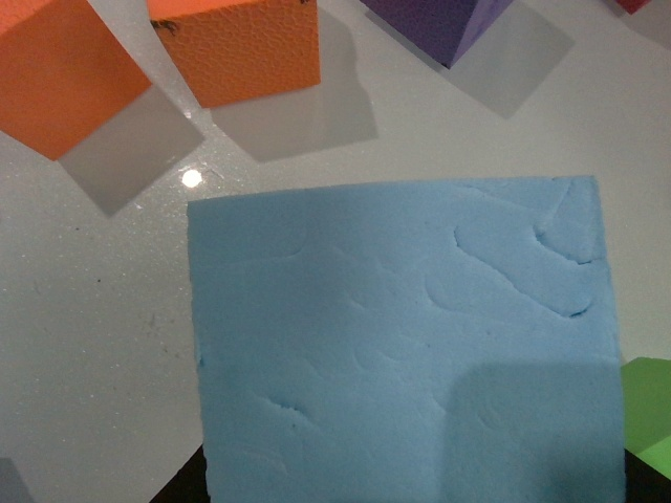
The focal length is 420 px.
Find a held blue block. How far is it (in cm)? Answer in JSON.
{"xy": [409, 347], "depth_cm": 6.2}
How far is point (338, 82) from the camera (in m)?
0.209
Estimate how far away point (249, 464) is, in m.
0.061
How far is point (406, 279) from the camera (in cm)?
6.3
